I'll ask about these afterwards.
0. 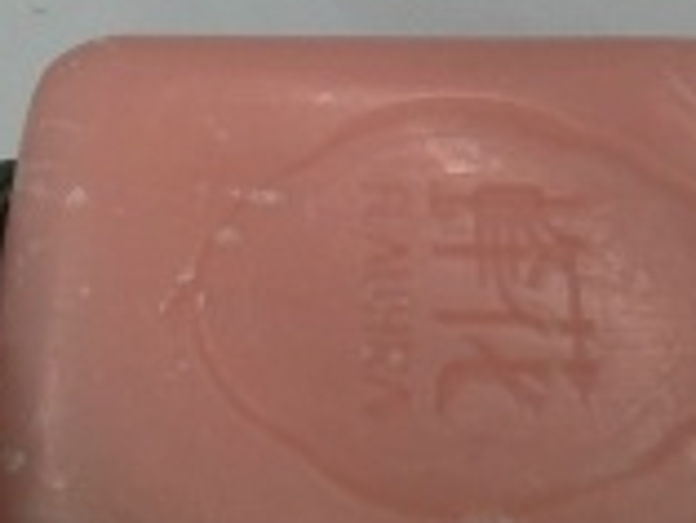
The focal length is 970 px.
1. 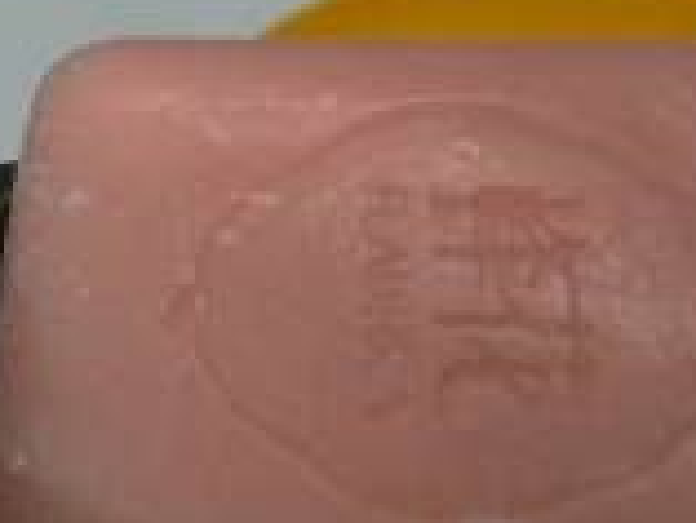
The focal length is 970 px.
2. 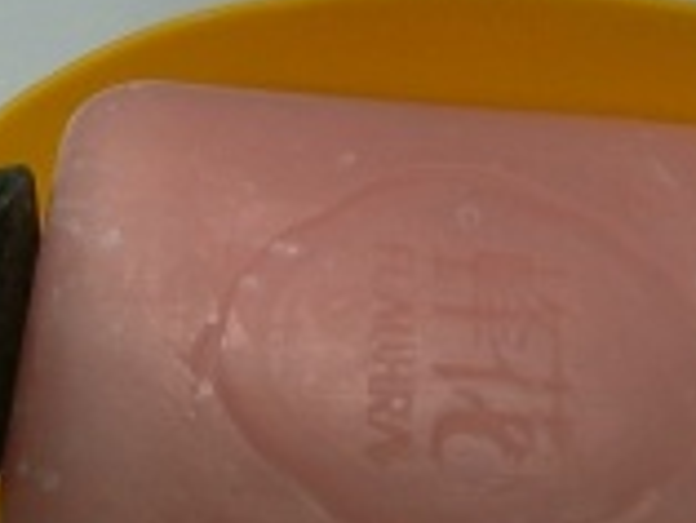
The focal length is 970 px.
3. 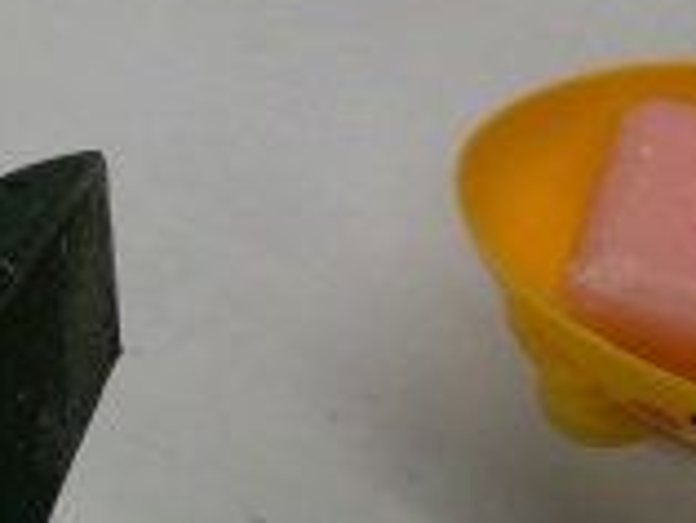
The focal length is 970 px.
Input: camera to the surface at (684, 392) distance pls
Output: About 5.9 in
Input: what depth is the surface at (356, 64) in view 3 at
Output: About 11.0 in
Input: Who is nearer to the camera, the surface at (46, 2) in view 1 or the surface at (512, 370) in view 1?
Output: The surface at (512, 370) in view 1
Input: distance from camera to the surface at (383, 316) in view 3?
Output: About 9.1 in
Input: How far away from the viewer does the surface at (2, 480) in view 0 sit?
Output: About 2.8 in
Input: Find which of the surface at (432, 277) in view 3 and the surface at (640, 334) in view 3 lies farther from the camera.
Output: The surface at (432, 277) in view 3
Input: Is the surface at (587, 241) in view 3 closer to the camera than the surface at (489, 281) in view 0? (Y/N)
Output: N
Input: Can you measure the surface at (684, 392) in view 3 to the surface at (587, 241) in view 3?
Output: About 1.2 in
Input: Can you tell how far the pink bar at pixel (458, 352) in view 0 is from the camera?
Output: About 2.9 in
